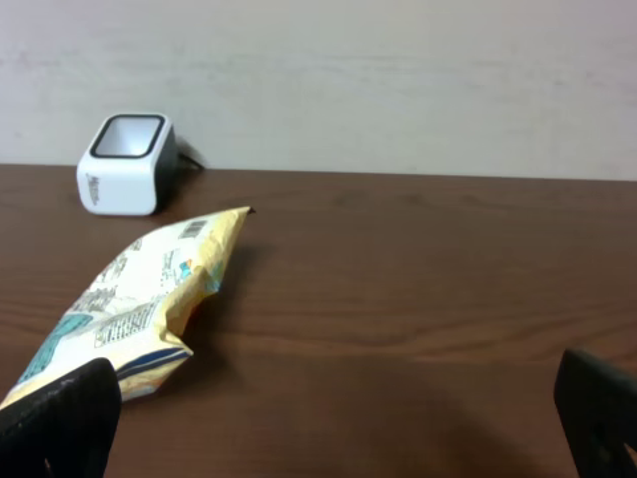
In this picture, how far from the camera is the surface at (60, 39) (cm)? 54.0
How much distance separates the camera from the surface at (400, 28) (cm)? 51.0
How far from the camera would you say the surface at (536, 424) is (cm)? 27.0
Camera-to-surface at (296, 189) range (cm)? 56.5
In terms of distance from the camera, does the surface at (166, 222) exceed the surface at (303, 312)? Answer yes or no. Yes.
distance from camera to the surface at (542, 71) (cm)? 52.4
